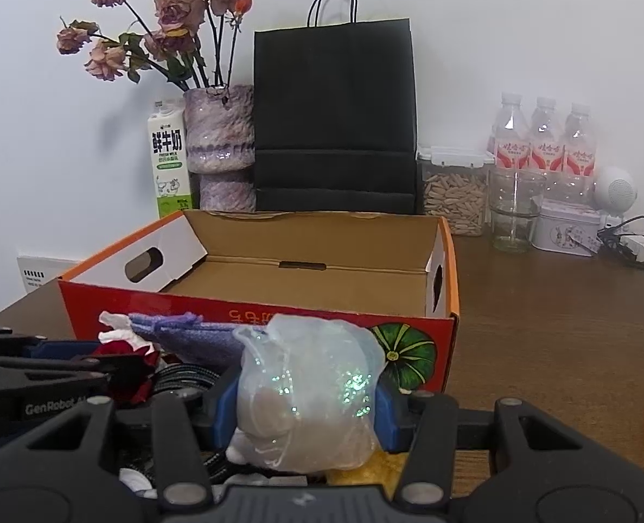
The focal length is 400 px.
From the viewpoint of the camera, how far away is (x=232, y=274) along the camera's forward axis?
48.5cm

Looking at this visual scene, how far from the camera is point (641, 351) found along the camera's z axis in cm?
29.1

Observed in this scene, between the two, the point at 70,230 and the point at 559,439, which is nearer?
the point at 559,439

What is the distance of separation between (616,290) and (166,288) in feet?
1.83

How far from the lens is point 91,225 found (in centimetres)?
95.3

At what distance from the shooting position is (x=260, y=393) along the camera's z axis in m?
0.12

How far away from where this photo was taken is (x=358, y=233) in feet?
1.53

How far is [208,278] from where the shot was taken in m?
0.47

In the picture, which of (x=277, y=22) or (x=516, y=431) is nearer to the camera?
(x=516, y=431)

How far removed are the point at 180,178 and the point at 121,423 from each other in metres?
0.70

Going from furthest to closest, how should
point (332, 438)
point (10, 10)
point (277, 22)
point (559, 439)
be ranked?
point (10, 10) > point (277, 22) > point (332, 438) > point (559, 439)

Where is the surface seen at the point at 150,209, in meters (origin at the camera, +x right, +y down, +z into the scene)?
(-0.400, -0.124, 0.879)

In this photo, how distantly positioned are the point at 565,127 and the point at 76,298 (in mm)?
729

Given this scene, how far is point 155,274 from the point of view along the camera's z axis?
0.43m

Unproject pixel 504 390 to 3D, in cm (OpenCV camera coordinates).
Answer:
(13.8, 9.5, 27.0)

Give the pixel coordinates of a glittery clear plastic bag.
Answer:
[304,393]

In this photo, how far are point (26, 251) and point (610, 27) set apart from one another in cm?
165.4

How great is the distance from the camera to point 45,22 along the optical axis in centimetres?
76.5
